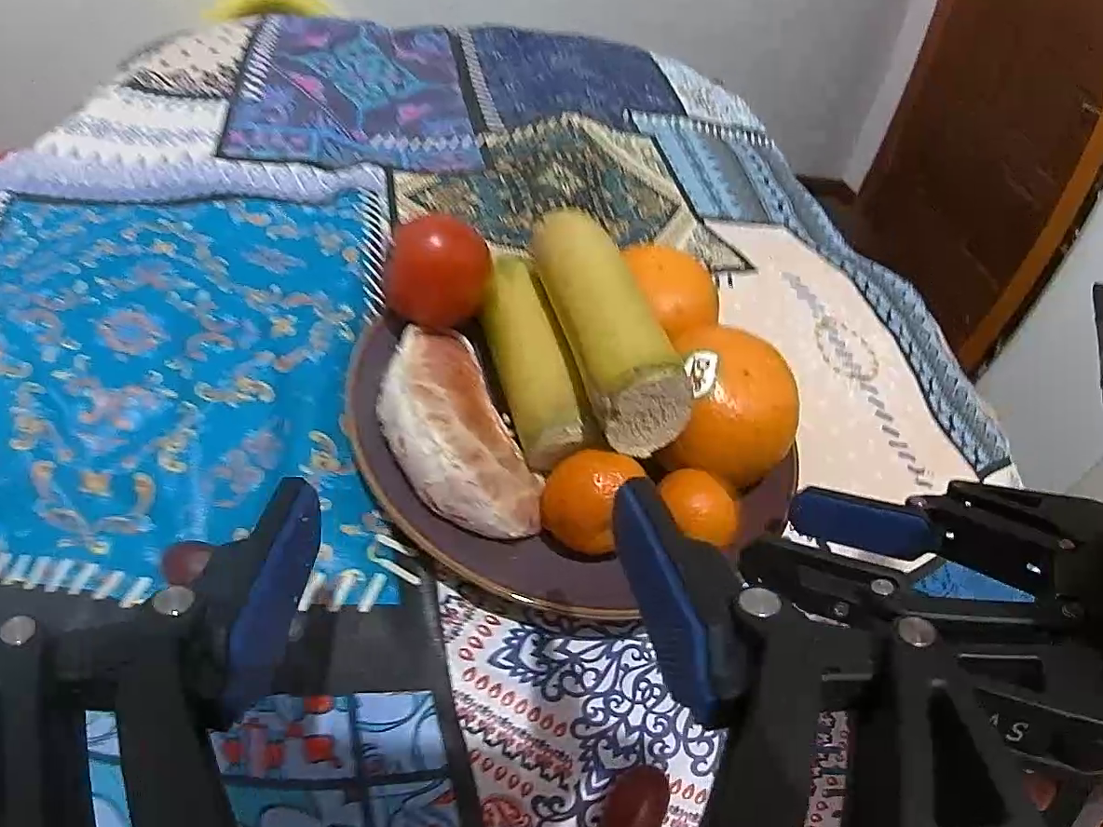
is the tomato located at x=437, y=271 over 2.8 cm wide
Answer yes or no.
yes
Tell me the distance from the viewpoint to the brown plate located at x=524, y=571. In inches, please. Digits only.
7
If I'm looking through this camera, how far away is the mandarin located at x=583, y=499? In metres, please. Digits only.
0.18
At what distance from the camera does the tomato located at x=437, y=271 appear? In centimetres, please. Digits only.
23
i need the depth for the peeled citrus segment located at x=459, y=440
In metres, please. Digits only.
0.19
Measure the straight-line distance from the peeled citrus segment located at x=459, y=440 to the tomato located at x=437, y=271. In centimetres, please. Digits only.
8
